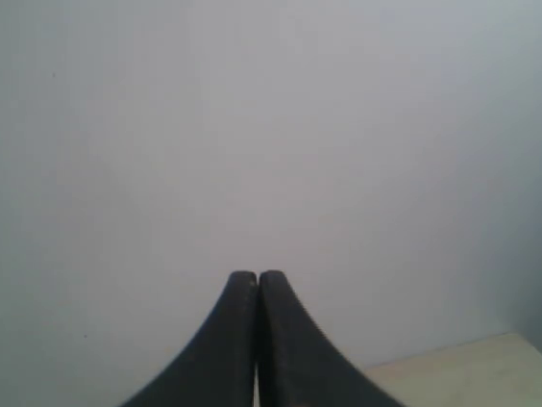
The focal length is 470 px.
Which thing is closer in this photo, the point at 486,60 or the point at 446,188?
the point at 486,60

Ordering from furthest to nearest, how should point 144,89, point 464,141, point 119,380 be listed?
point 119,380 → point 464,141 → point 144,89

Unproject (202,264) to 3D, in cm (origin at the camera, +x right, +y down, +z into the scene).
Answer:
(-9.5, 8.4, 66.0)

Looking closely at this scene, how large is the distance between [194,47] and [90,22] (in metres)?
0.12

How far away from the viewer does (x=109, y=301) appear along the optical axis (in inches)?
26.16

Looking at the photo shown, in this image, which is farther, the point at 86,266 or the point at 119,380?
the point at 119,380

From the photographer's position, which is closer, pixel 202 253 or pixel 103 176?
pixel 103 176

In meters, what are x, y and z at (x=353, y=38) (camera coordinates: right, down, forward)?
(0.099, -0.199, 0.567)

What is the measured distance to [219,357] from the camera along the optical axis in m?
0.08

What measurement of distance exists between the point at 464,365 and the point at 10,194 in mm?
672

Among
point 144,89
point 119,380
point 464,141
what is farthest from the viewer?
point 119,380

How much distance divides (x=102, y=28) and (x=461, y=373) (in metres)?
0.67

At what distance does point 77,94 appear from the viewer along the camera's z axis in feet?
1.80

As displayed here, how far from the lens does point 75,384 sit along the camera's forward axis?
2.314 feet

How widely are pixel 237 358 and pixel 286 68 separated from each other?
0.53 m

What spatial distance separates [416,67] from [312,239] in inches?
10.31

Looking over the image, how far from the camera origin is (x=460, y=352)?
0.75 m

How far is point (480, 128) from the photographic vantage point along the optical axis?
2.077 feet

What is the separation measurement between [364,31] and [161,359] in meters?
0.53

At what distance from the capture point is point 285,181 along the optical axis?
2.055 ft

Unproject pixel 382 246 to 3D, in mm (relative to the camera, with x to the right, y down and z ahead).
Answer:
(158, 61, 685)

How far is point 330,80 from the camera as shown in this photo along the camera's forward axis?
58.2 cm

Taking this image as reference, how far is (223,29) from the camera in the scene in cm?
54.2
